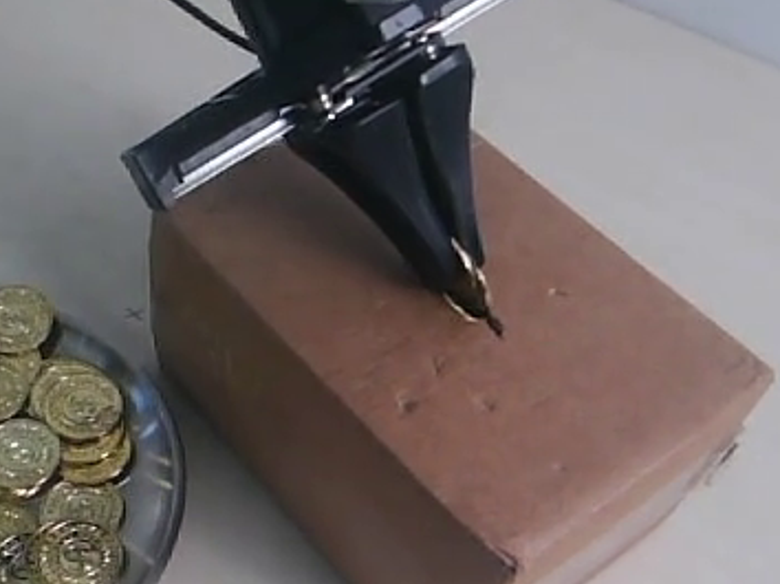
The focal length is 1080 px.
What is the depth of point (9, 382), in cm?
47.4
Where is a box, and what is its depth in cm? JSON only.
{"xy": [470, 470], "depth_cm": 34.9}
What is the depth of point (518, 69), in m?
0.65
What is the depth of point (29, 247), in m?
0.54
